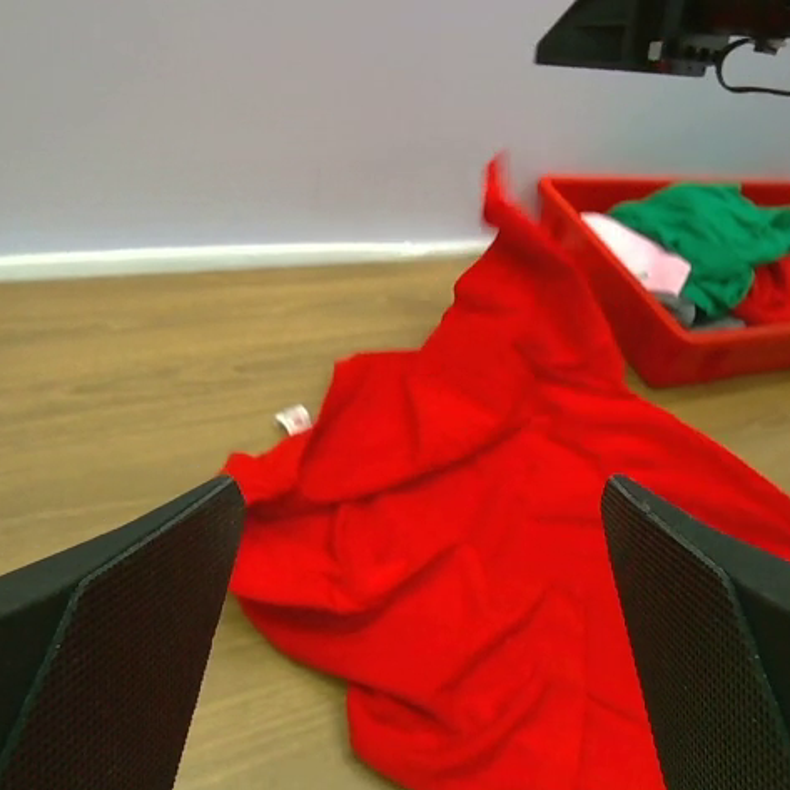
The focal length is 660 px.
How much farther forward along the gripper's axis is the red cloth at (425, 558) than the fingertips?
Close to 12 centimeters.
